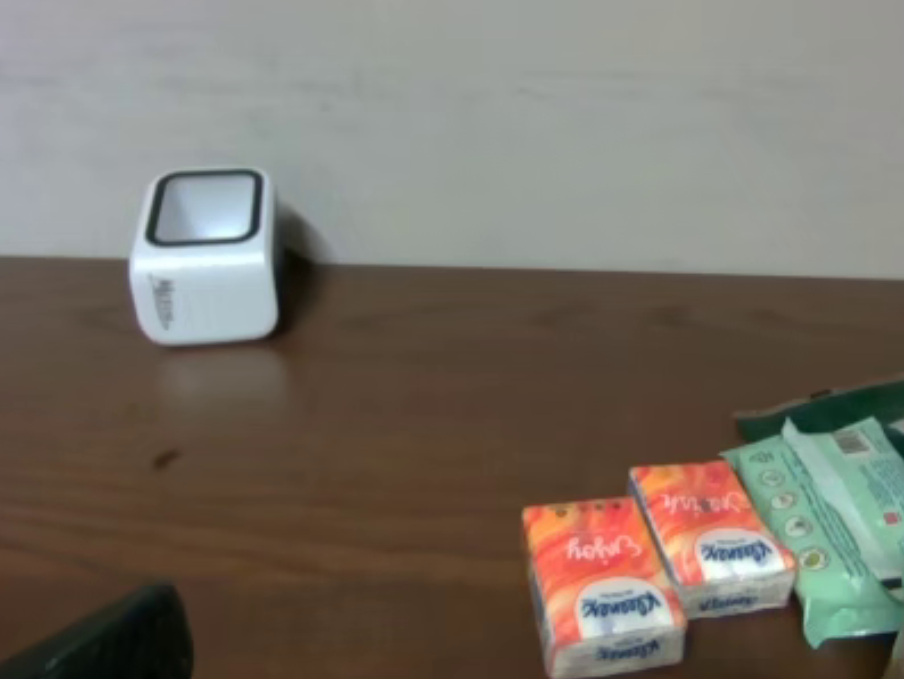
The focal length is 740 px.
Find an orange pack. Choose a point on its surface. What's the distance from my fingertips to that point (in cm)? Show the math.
Where the fingertips would meet: pixel (547, 644), depth ≈ 9.5 cm
Orange pack: pixel (609, 611), depth ≈ 27.7 cm
Forward = object depth - fingertip depth = 27.7 - 9.5 = 18.2 cm
Right of the fingertips ≈ 2.3 cm
Down from the fingertips ≈ 5.5 cm
Distance = sqrt(forward^2 + right^2 + down^2) = sqrt(18.2^2 + 2.3^2 + 5.5^2) = 19.2 cm
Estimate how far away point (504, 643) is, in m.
0.30
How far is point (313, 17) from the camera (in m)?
0.53
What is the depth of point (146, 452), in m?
0.40
